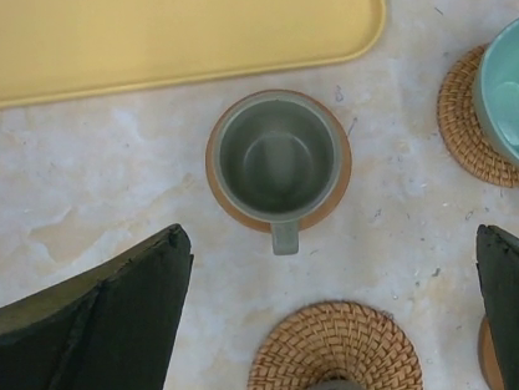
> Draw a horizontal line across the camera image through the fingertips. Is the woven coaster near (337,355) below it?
yes
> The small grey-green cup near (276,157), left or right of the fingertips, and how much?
left: 3.5 cm
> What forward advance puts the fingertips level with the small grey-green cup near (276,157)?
11.8 cm
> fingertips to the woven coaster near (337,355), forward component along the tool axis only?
2.6 cm
